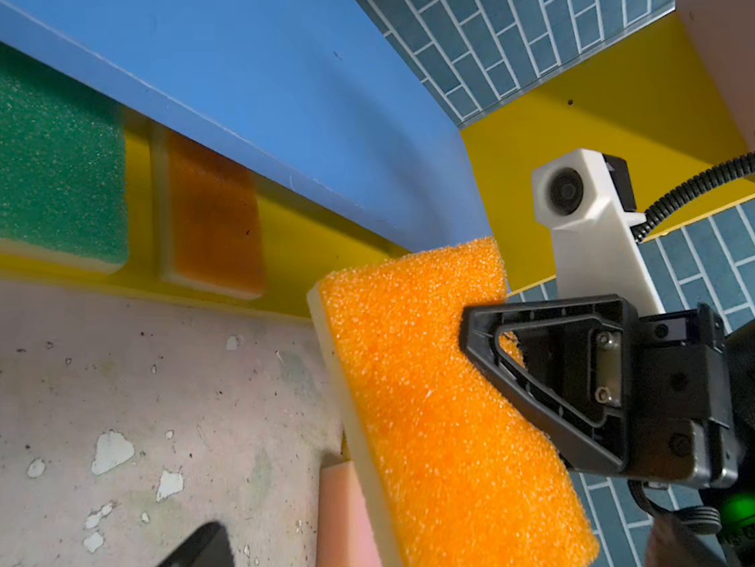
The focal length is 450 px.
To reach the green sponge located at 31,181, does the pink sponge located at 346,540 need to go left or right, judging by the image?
left

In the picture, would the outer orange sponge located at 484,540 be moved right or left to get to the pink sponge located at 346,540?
left

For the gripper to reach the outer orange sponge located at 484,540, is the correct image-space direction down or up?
down

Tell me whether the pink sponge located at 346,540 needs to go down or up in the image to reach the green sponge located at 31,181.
up

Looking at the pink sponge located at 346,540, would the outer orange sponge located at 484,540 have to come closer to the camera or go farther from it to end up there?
farther

